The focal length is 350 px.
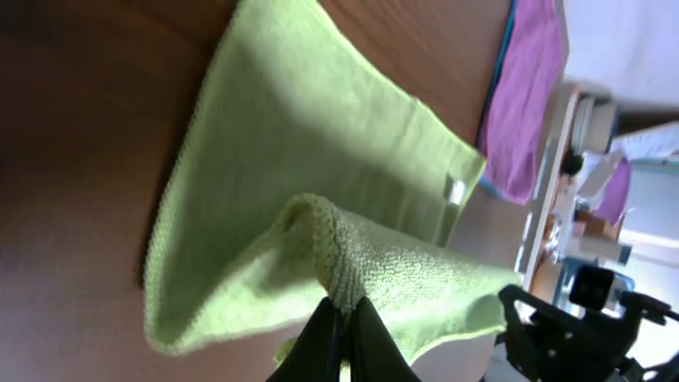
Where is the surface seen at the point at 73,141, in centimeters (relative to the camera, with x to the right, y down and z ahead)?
(-7.9, -1.5, 10.0)

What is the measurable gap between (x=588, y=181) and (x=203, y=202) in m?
1.350

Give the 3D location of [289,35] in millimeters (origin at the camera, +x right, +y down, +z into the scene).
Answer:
(-24, -69, 152)

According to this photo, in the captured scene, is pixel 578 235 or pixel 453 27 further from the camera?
pixel 578 235

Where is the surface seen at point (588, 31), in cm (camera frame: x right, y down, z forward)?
(55.3, -36.0, 76.5)

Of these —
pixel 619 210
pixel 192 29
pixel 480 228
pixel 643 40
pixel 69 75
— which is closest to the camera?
pixel 69 75

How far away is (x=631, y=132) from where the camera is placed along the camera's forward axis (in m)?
1.158

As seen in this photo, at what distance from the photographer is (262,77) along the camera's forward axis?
0.482 feet

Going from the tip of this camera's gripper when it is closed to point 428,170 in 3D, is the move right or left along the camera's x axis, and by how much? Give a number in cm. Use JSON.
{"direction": "right", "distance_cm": 7.4}

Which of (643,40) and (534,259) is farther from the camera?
(534,259)

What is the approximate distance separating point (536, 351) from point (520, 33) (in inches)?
13.58

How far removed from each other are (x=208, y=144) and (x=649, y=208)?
327.6 centimetres

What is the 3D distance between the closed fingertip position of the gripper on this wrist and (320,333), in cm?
2.5

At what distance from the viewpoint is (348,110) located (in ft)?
0.647

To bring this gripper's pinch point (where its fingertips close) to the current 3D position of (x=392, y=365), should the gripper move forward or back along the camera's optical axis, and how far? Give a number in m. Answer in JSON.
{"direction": "back", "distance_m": 0.037}

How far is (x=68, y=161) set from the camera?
0.100 meters

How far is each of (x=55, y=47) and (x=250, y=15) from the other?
0.067 meters

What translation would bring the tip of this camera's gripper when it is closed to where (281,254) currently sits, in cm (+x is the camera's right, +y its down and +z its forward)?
(-2.3, -0.9, 4.2)

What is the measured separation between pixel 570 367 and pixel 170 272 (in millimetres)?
324

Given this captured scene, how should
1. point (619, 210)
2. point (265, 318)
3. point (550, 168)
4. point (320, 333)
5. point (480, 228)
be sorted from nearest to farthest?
point (320, 333) → point (265, 318) → point (480, 228) → point (550, 168) → point (619, 210)

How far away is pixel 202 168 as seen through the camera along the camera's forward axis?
13.2 centimetres

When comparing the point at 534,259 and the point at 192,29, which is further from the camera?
the point at 534,259

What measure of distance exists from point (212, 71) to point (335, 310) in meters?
0.099

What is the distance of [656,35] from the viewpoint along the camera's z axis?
0.733 meters

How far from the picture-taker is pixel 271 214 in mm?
165

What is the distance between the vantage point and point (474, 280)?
0.241 metres

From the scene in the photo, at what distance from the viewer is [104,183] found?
0.356 feet
